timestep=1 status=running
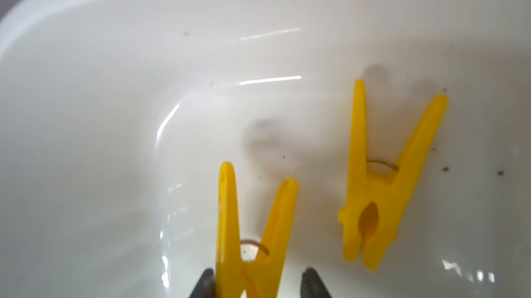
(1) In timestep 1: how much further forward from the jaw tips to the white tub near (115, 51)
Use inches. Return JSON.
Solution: {"estimate_in": 0.6}
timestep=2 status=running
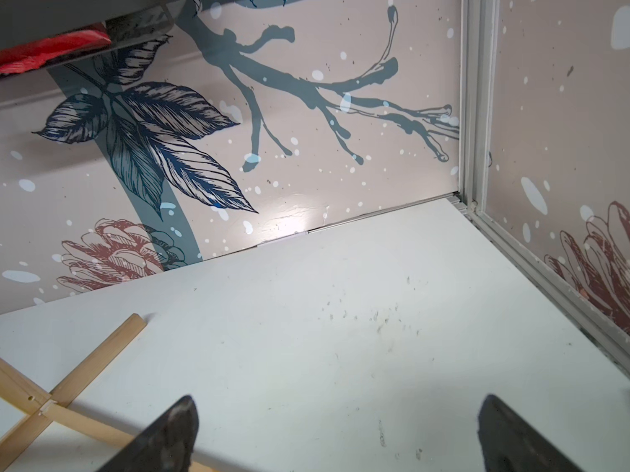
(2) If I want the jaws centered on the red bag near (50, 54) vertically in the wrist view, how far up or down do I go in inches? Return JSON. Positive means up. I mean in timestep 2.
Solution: {"up_in": 4.9}
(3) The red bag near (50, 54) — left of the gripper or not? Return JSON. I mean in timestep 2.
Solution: {"estimate": true}
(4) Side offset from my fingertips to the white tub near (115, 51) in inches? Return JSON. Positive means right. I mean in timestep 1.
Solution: {"right_in": -1.6}
